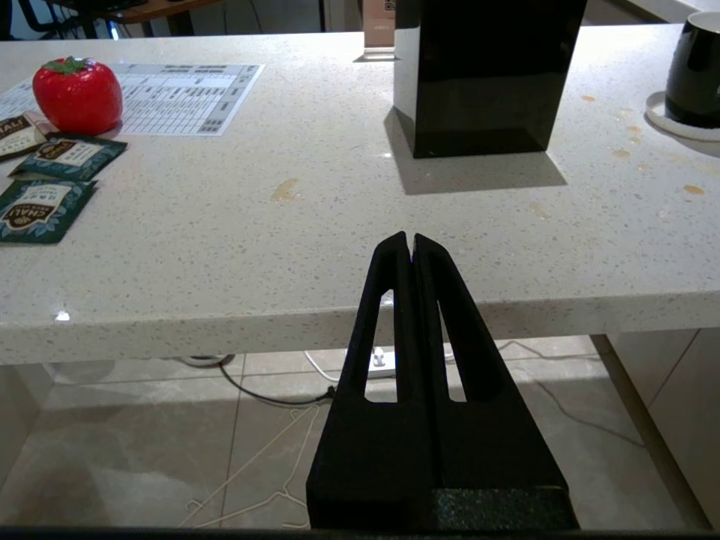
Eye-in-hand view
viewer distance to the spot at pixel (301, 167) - 46.1 cm
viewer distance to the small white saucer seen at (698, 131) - 48.7 cm
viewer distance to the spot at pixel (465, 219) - 39.6 cm
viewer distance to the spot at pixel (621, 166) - 45.8 cm
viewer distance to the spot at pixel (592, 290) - 33.2 cm
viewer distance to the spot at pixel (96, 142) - 48.1 cm
